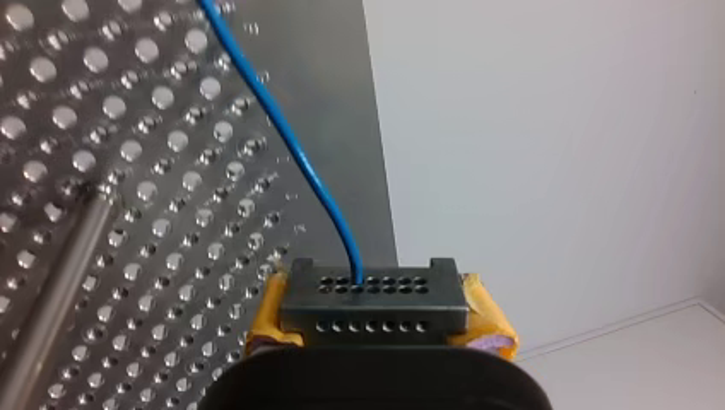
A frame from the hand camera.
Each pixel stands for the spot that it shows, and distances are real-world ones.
**From the point at x=443, y=135, how far is the point at x=105, y=52?**
71.3 cm or so.

**Depth reading at the point at x=105, y=52?**
I'd estimate 20.6 cm.

**Which lies at the greater depth: the point at x=464, y=187 or the point at x=151, y=140?**
I'd go with the point at x=464, y=187.

**How far does the point at x=98, y=214 sit from the point at x=180, y=349?**
~9.8 cm

**Which sits in front relative to the camera, the point at x=98, y=214 or the point at x=443, y=135?**
That would be the point at x=98, y=214.

**what is distance of the point at x=216, y=279 to the camera**
I'd say 26.6 cm.

